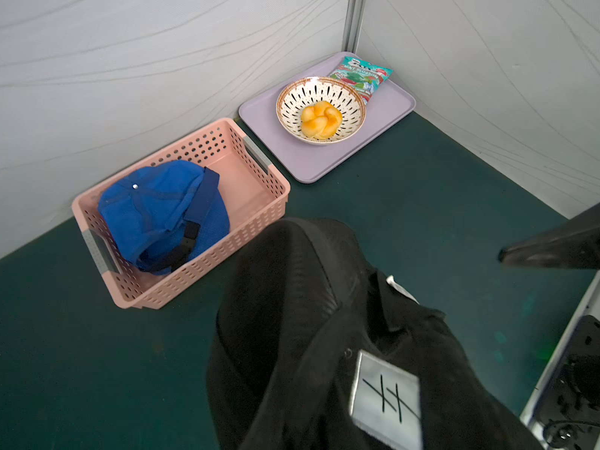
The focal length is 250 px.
Let me know the depth of point (428, 270). (Unit: inches) Format: JSON Answer: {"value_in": 17.6}
Estimate depth: the pink basket at (260, 171). (Unit: inches) Format: JSON Answer: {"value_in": 18.7}
What's the depth to the blue cap at (162, 210), in inches? Format: JSON Answer: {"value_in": 16.5}
How far does point (279, 73) lie from the point of view of this shot, in inches? Format: JSON Answer: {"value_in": 24.2}
Point (476, 286) vs point (245, 90): is the first one nearer the camera? Format: JSON Answer: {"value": true}
